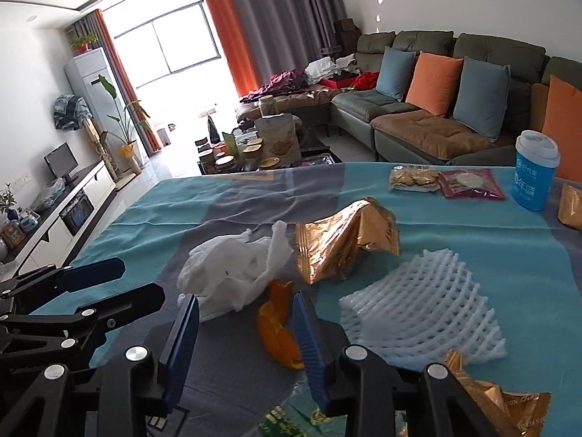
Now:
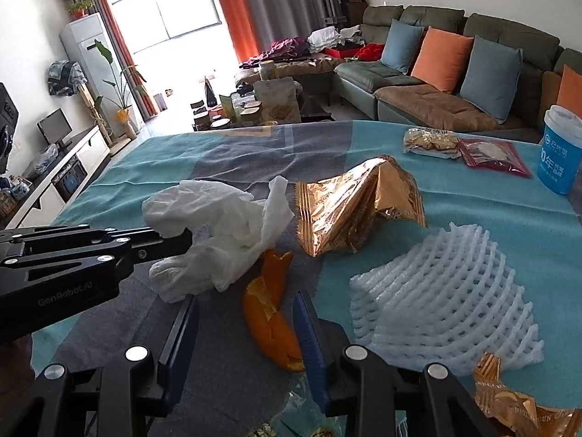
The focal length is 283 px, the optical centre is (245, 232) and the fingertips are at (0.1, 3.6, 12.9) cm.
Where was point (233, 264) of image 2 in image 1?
[245, 290]
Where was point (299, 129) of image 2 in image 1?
[299, 173]
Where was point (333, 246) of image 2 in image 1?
[326, 275]
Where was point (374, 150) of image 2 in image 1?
[364, 190]
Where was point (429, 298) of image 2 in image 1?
[401, 311]
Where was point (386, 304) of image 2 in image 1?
[365, 317]
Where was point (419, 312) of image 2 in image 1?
[392, 322]
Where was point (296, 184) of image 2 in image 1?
[296, 225]
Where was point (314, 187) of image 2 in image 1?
[311, 227]
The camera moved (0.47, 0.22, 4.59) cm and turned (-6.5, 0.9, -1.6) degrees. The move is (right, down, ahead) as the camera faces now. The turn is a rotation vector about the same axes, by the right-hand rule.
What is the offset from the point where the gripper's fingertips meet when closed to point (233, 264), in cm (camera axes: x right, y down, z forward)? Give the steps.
In image 1: (245, 290)
Lens distortion: small
Without the rotation = (245, 290) rotated by (6.5, -0.9, 1.6) degrees = (239, 257)
Parallax in y = 257 - 264 = -7 px, too small to triangulate
Depth by eye: about 16.0 cm
Right of the camera = (x - centre x) * depth / focal length = (233 - 245) * 16.0 / 283 = -0.7 cm
Down from the camera = (y - centre y) * depth / focal length = (264 - 232) * 16.0 / 283 = 1.8 cm
From the fingertips = (right, down, depth) - fingertips = (-0.7, 1.8, 16.0) - (0.1, 3.6, 12.9) = (-0.8, -1.8, 3.1) cm
Between the fingers? no
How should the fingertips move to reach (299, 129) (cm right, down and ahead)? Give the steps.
In image 1: (299, 173)
Lens distortion: too large to triangulate
Depth by eye: about 31.8 cm
Right of the camera: about 6.5 cm
Down from the camera: about -12.2 cm
From the fingertips = (right, down, depth) - fingertips = (6.5, -12.2, 31.8) - (0.1, 3.6, 12.9) = (6.4, -15.8, 18.9) cm
Between the fingers? no
